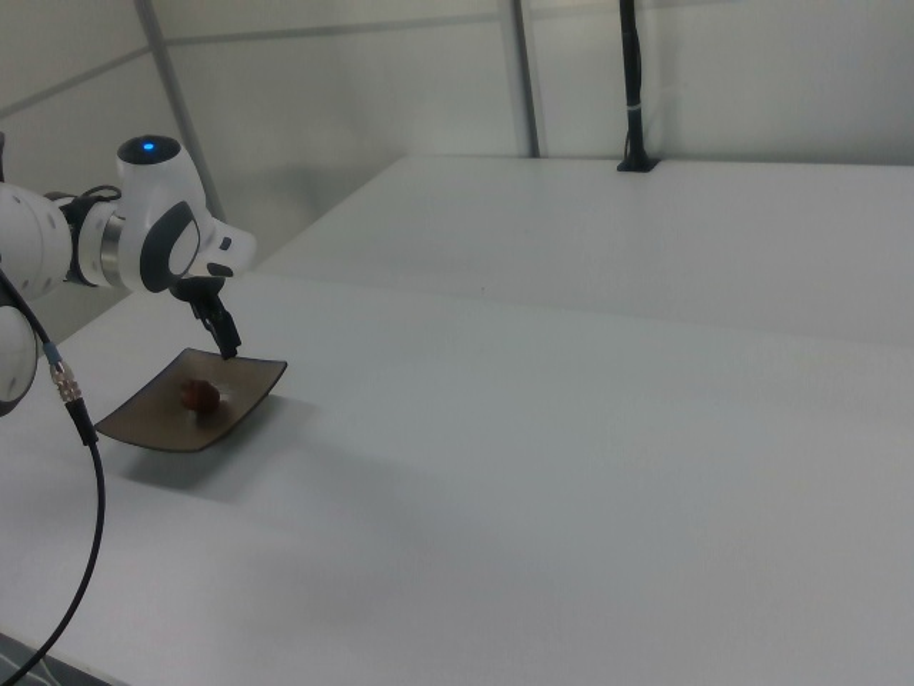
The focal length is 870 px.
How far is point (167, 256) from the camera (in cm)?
97.4
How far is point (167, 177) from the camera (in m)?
0.99
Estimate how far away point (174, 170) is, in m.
0.99
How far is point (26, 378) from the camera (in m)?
0.63
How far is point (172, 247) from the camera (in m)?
0.97
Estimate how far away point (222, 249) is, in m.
1.10
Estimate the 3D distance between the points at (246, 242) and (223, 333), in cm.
13.7
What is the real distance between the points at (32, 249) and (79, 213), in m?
0.27
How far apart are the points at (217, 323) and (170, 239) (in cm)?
20.3
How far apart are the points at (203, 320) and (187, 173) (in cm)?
24.7
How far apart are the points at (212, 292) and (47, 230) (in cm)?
41.6
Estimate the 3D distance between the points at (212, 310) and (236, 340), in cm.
5.4
